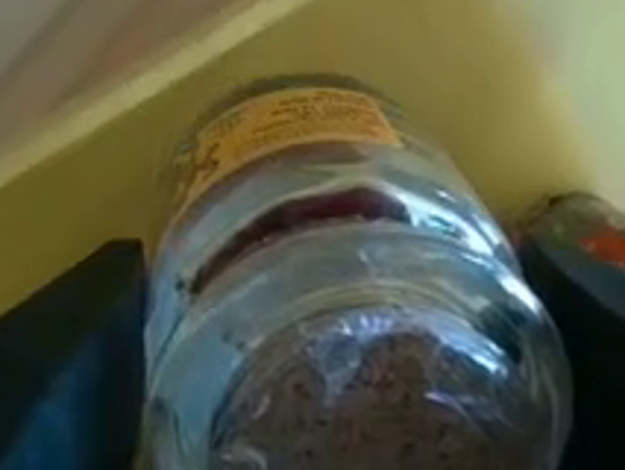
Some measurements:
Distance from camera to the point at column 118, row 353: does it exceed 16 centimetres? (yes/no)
No
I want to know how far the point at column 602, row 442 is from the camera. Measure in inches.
3.5 inches
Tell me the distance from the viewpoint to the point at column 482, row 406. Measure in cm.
8.0 centimetres
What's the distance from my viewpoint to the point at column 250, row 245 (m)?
0.088 metres
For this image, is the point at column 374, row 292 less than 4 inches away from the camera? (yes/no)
Yes
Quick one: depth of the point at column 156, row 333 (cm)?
9.2 centimetres
